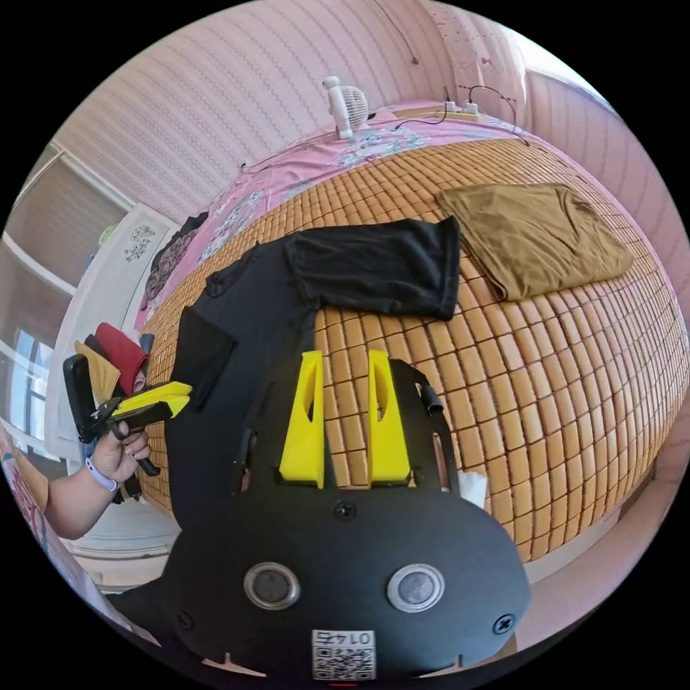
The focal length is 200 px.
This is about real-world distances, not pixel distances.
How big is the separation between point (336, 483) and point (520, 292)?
1.007ft

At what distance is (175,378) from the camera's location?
395 millimetres

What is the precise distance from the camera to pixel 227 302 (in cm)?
38.8

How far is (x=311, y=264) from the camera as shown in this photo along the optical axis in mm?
320

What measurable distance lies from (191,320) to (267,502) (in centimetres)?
56.3

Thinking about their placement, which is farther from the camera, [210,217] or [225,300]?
[210,217]

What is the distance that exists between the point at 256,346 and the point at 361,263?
208mm

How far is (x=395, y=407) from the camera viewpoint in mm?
79

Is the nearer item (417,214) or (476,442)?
(476,442)

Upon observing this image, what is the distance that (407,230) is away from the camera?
0.884 ft

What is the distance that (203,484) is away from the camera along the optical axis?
263 mm

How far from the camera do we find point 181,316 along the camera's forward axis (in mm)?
480

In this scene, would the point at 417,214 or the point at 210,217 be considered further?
the point at 210,217

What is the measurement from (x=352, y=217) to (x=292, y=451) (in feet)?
1.313

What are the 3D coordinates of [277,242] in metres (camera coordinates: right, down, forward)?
(-0.143, -0.232, 0.381)

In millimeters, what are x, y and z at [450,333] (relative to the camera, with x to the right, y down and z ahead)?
(117, -20, 206)

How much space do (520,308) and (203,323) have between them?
58.6 centimetres

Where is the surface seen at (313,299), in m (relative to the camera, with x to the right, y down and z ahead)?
(-0.047, -0.077, 0.289)

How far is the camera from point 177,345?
0.444 meters

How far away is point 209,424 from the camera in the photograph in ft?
0.973

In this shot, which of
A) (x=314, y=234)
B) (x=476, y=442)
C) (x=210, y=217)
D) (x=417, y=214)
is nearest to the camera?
(x=476, y=442)

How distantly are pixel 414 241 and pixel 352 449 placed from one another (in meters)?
0.289

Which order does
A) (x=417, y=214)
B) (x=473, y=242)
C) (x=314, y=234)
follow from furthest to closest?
(x=314, y=234) > (x=417, y=214) > (x=473, y=242)
